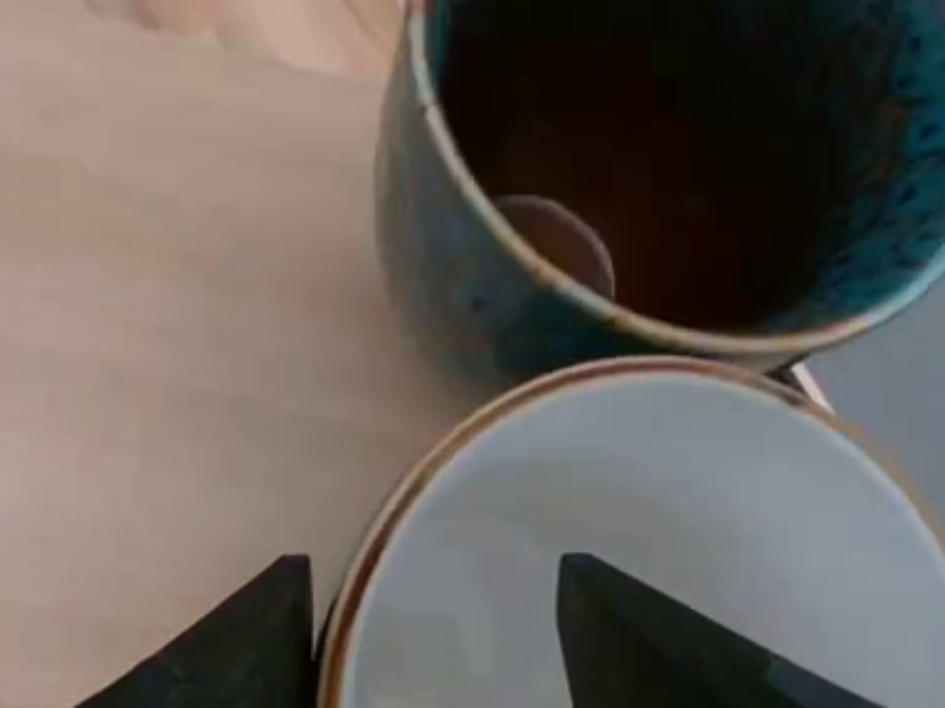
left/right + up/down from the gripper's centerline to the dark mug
64 millimetres right and 50 millimetres up

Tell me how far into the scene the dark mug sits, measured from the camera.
around 188 millimetres

